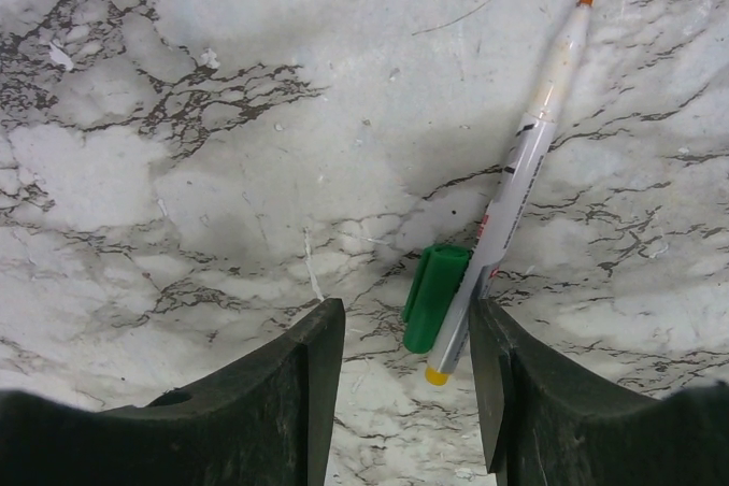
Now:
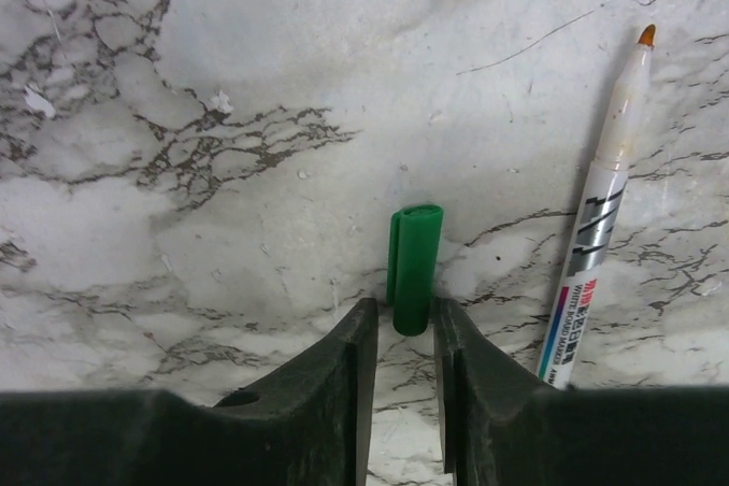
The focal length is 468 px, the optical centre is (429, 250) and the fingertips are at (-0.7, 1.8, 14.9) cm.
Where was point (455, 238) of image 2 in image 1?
[413, 191]
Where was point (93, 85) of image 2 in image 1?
[104, 42]
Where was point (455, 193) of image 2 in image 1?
[413, 147]
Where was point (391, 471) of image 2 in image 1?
[360, 422]
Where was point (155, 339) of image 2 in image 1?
[152, 279]
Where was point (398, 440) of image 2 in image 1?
[365, 391]
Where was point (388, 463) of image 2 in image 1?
[357, 414]
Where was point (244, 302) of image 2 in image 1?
[228, 247]
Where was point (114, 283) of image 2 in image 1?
[118, 224]
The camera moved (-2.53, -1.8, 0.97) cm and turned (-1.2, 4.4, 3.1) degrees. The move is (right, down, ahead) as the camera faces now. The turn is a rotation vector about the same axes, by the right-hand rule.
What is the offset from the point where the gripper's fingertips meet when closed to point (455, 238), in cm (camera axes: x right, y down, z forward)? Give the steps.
Same point in image 1: (413, 191)
Lens distortion: small
With the camera's turn undone = (413, 191) rotated by (1.2, -4.4, -3.1) degrees = (373, 183)
Shift in x = 373 - 455 = -82 px
Pixels from centre = 373 - 429 = -56 px
Depth = (focal length × move right - pixels from centre × move ahead) / shift = (468 × (-2.53) - (-56) × 0.97) / (-82) = (-1184.04 - (-54.32)) / (-82) = -1129.72 / (-82) = 13.8 cm
Right of the camera = (x - centre x) × depth / focal length = (455 - 429) × 13.8 / 468 = 0.8 cm
Down from the camera = (y - centre y) × depth / focal length = (238 - 250) × 13.8 / 468 = -0.4 cm
Offset = (right, down, depth) - fingertips = (0.8, -0.4, 13.8) - (-0.7, 1.8, 14.9) = (1.5, -2.2, -1.1) cm
Would the fingertips close on that exact spot? no
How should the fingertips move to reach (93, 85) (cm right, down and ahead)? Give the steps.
Same point in image 1: (104, 42)
Lens distortion: small
With the camera's turn undone = (104, 42) rotated by (1.2, -4.4, -3.1) degrees = (32, 37)
Shift in x = 32 - 93 = -61 px
Pixels from centre = 32 - 429 = -397 px
Depth = (focal length × move right - pixels from centre × move ahead) / shift = (468 × (-2.53) - (-397) × 0.97) / (-61) = (-1184.04 - (-385.09)) / (-61) = -798.95 / (-61) = 13.1 cm
Right of the camera ≈ -9.6 cm
Down from the camera ≈ -4.7 cm
Offset = (right, down, depth) - fingertips = (-9.6, -4.7, 13.1) - (-0.7, 1.8, 14.9) = (-8.9, -6.5, -1.8) cm
Would the fingertips close on that exact spot? no
